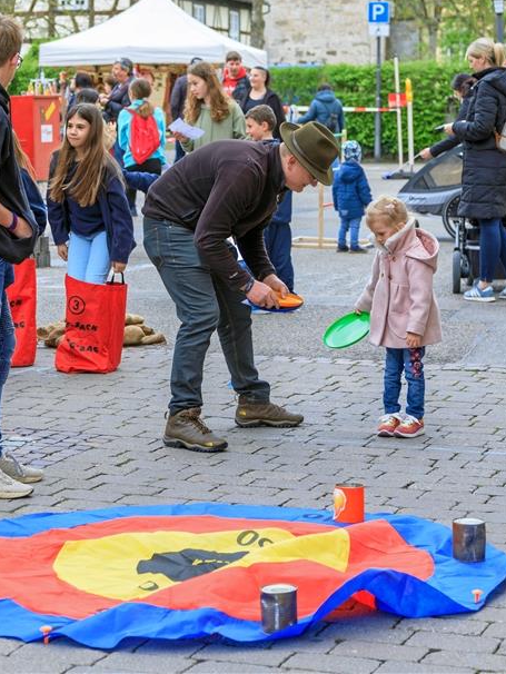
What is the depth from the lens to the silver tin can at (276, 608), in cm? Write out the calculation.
Opposite edges: (277, 583), (277, 632)
Physical size parallel to the image plane ≈ 14.2 cm
Size in pixels = 632 - 583 = 49 px
Focal length ≈ 1570 px
Depth = focal length * physical size / size in pixels = 1570 * 14.2 / 49 = 455.0 cm
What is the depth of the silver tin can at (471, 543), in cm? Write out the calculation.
Opposite edges: (469, 517), (469, 563)
Physical size parallel to the image plane ≈ 15.5 cm
Size in pixels = 563 - 517 = 46 px
Depth = focal length * physical size / size in pixels = 1570 * 15.5 / 46 = 529.0 cm
